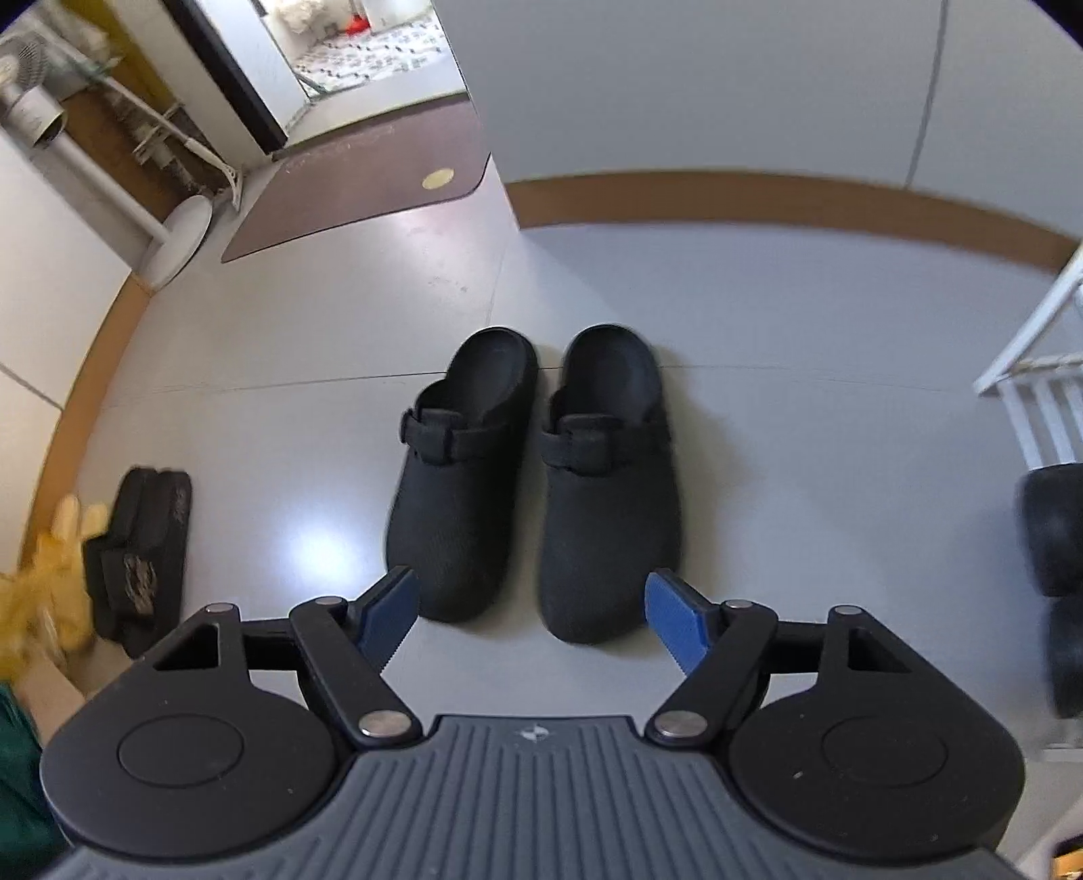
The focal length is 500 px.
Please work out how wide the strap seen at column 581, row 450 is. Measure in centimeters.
3.1
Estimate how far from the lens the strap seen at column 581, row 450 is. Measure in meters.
0.357
